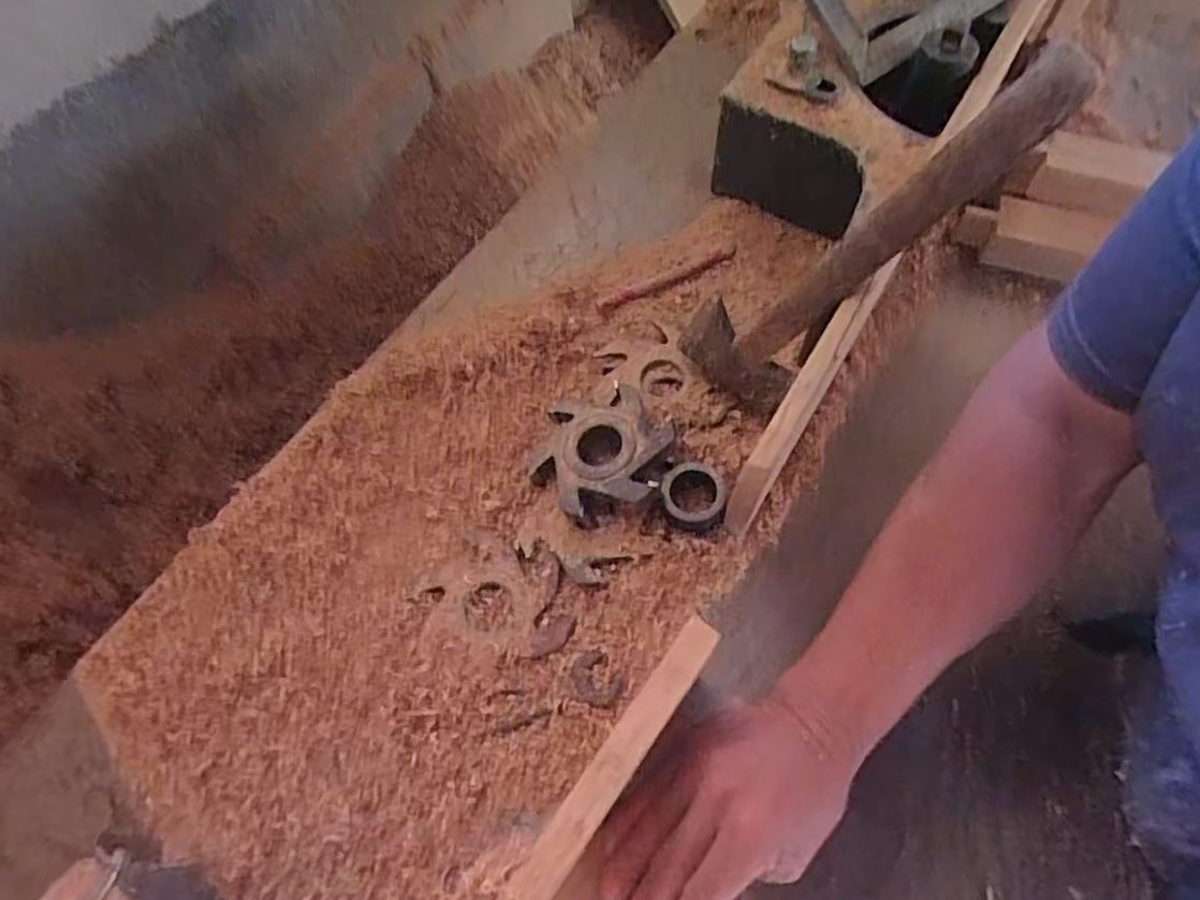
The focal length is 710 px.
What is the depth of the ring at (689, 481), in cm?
52.2
